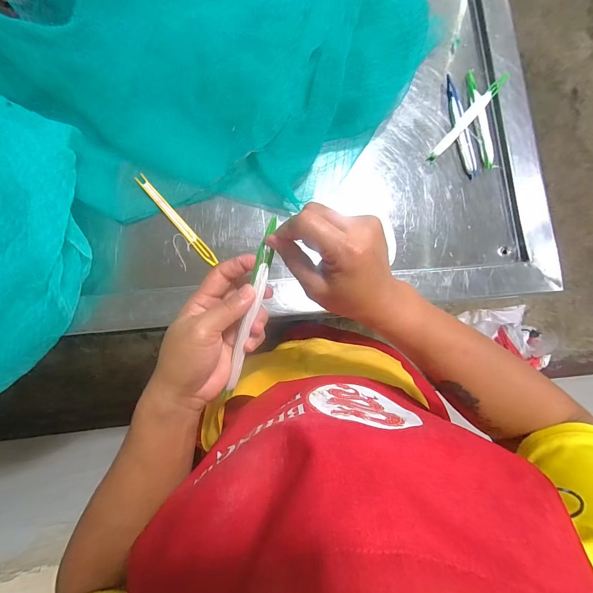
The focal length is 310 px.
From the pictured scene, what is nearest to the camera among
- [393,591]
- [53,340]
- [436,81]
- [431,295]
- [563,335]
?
[393,591]

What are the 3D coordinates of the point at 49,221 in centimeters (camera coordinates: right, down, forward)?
(-28.9, -8.8, 36.5)

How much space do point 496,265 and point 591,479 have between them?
1.115 feet

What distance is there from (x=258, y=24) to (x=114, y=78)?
21.5 cm

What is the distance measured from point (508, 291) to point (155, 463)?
51.8cm

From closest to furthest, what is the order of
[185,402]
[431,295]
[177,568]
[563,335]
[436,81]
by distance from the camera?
1. [177,568]
2. [185,402]
3. [431,295]
4. [436,81]
5. [563,335]

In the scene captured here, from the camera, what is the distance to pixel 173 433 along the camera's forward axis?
26.5cm

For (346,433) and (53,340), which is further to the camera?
(53,340)

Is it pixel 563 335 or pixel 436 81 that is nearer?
pixel 436 81

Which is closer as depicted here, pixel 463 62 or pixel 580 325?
pixel 463 62

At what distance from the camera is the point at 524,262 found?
1.596ft

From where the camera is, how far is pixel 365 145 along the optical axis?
1.642 feet

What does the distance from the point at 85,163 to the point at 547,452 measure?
624 millimetres

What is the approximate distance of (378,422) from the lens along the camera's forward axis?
21.6 cm

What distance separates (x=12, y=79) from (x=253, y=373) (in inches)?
20.05

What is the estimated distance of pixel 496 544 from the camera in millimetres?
154

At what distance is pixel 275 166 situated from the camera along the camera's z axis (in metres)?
0.455

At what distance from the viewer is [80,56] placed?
0.419 metres

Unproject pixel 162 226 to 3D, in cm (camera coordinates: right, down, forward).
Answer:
(-19.5, -10.2, 45.6)

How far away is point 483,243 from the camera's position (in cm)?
50.5

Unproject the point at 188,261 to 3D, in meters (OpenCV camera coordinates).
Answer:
(-0.157, -0.051, 0.452)

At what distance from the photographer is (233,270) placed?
272 millimetres

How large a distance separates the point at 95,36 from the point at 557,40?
7.038ft
